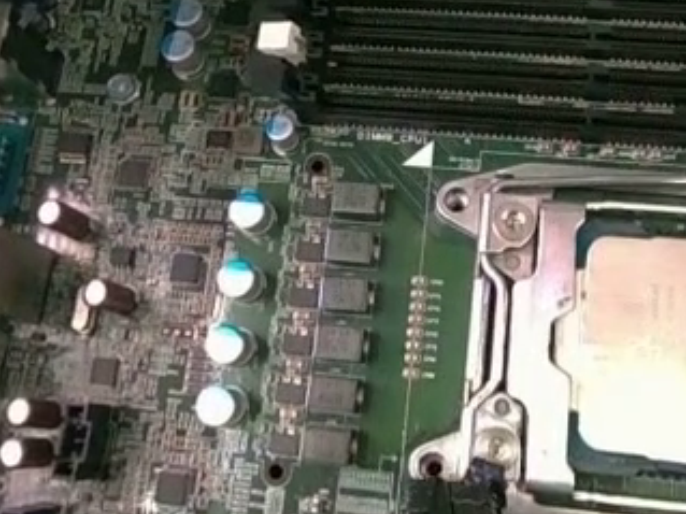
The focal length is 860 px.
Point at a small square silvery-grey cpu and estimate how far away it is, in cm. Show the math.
Position in the image: (674, 349)
Edges: (676, 461), (684, 239)
Apparent span = sqrt((684 - 676)^2 + (461 - 239)^2) = 222 px
Real span: about 4.4 cm
Depth = focal length * real span / apparent span = 860 * 4.4 / 222 = 17.0 cm
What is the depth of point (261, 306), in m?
0.19
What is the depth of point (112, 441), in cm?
18.3
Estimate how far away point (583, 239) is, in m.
0.18
